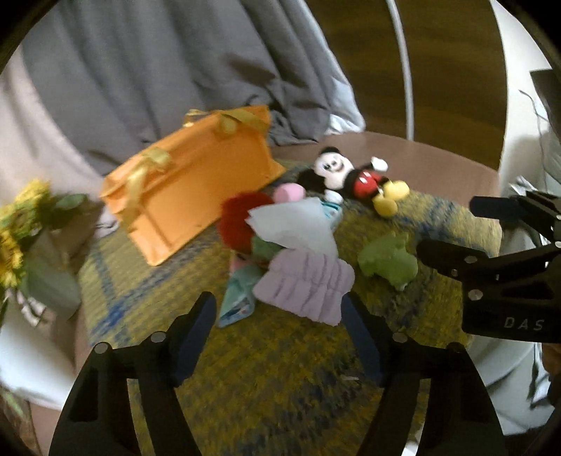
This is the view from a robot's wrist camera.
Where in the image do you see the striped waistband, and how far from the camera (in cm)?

I can't spot any striped waistband.

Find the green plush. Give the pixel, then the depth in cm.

(389, 261), 17.4 centimeters

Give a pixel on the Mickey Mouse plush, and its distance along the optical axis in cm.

(351, 175), 28.1 centimeters

